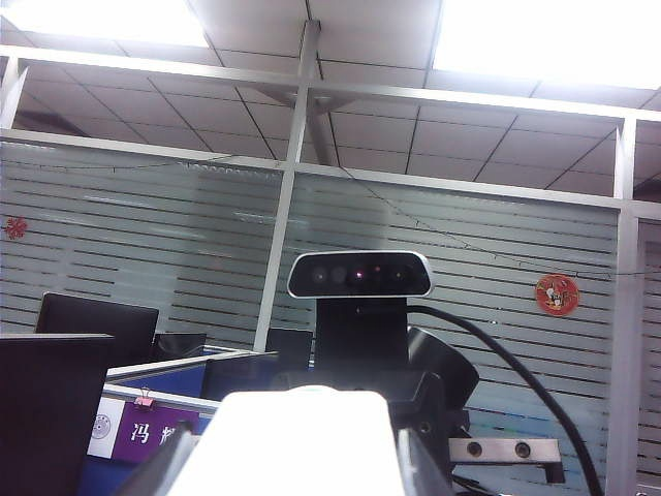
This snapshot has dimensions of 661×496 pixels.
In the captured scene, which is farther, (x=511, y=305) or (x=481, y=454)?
(x=511, y=305)

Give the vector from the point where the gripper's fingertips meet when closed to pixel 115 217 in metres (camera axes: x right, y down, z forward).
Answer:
(-0.564, -0.117, 1.113)

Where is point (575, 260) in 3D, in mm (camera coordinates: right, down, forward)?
(526, 27, 1045)

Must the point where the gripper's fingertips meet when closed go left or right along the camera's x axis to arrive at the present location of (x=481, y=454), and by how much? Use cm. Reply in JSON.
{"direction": "right", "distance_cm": 7.8}

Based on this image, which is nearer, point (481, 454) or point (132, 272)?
point (481, 454)

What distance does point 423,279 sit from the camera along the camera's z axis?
0.754 ft

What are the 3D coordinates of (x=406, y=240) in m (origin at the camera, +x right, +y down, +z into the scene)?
(0.156, -0.019, 1.078)

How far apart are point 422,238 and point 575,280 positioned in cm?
34.2

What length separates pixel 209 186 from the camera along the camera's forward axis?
121.3cm

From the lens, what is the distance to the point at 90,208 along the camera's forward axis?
121.9 centimetres

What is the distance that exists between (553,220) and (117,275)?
1.050 m

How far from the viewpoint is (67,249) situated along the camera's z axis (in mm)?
1192

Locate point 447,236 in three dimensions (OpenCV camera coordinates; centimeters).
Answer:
(25.0, -2.9, 107.5)

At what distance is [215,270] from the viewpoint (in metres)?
1.159

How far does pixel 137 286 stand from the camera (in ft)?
3.804

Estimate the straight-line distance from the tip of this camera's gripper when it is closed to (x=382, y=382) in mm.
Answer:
125

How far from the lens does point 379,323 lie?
0.771 feet

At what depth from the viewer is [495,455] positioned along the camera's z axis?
0.226m

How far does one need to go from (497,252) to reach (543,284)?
0.391 feet

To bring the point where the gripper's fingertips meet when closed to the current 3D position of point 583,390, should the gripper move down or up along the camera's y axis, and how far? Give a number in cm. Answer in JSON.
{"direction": "down", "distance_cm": 25.4}

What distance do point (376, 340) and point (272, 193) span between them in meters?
0.995

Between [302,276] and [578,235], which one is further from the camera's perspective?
[578,235]

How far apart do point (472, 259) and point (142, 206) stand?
2.734 feet

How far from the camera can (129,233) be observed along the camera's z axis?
119.4 centimetres

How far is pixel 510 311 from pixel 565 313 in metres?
0.115
